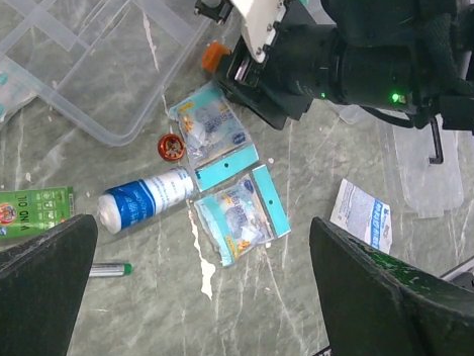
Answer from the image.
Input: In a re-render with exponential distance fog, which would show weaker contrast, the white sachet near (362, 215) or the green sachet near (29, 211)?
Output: the white sachet
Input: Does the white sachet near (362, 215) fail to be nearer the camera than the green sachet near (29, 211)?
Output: yes
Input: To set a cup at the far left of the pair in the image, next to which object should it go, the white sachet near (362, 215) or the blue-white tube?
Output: the blue-white tube
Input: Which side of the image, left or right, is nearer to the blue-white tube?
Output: left
